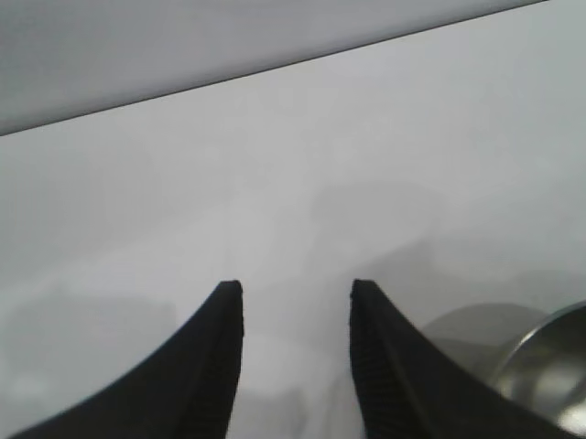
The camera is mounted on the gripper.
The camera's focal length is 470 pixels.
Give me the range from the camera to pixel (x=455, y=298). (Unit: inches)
12.7
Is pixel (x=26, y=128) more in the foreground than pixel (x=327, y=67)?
Yes
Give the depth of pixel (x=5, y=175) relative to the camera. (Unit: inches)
10.8
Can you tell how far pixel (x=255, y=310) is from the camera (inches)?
11.3
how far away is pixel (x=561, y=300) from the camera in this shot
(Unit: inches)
13.5
